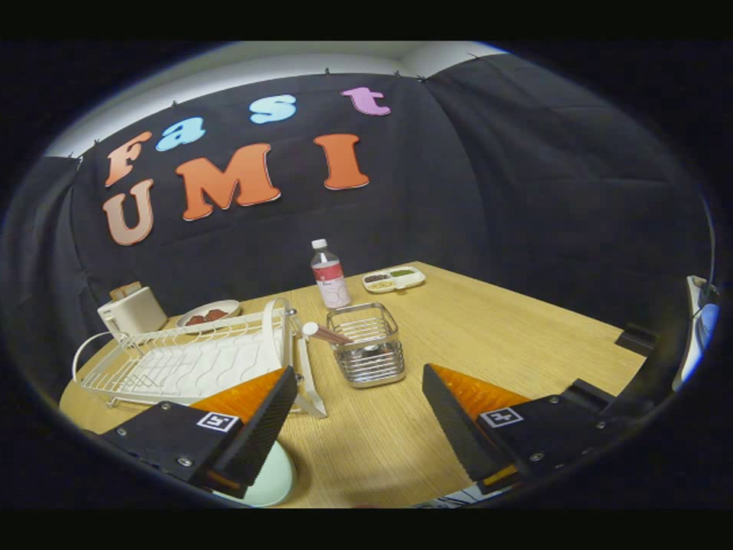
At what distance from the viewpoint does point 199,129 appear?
53.7 cm

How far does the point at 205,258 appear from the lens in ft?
2.156

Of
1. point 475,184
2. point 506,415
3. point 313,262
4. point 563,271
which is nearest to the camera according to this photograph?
point 506,415

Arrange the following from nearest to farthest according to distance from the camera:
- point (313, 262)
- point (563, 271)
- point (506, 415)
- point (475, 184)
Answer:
1. point (506, 415)
2. point (313, 262)
3. point (563, 271)
4. point (475, 184)

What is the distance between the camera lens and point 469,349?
0.285m

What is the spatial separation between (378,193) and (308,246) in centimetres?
28.9

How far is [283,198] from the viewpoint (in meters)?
0.682

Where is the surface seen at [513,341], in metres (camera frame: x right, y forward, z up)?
(0.196, 0.279, -0.098)

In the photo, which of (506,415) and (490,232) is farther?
(490,232)

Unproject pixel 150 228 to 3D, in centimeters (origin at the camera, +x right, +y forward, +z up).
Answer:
(-69.3, 57.5, 18.8)

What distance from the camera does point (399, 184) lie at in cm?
76.6

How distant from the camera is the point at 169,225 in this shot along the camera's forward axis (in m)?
0.595

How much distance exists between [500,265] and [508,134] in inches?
22.11

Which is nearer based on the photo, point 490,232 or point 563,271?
point 563,271

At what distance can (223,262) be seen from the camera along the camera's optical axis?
0.676 metres

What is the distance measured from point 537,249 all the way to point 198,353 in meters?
0.992

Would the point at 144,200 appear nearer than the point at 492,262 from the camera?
Yes

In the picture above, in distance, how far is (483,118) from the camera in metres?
0.655

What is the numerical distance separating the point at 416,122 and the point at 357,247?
22.38 inches

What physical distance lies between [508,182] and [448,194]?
9.09 inches

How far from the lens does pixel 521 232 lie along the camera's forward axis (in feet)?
2.435

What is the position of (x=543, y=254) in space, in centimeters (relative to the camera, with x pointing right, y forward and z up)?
(59.9, 69.1, 8.5)

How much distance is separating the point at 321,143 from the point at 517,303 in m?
0.719
